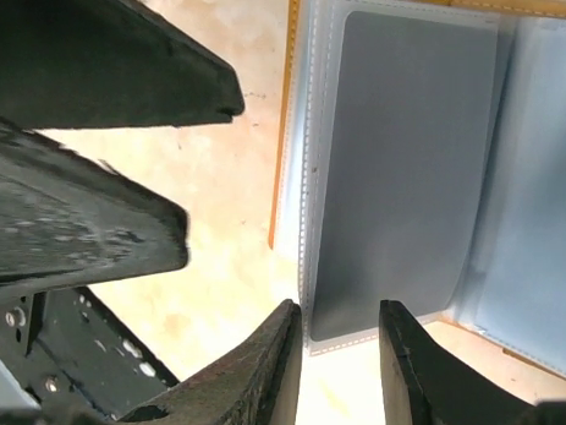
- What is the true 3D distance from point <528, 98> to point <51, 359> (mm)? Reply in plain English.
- Going straight from point <528, 98> to point <51, 359> covers 337 millimetres.
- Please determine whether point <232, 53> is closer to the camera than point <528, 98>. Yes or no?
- No.
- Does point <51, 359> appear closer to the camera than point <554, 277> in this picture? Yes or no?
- No.
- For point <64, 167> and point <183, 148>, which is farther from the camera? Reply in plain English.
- Of point <64, 167> and point <183, 148>, the more remote from the camera is point <183, 148>.
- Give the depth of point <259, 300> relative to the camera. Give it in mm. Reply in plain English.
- Point <259, 300> appears at a camera distance of 238 millimetres.
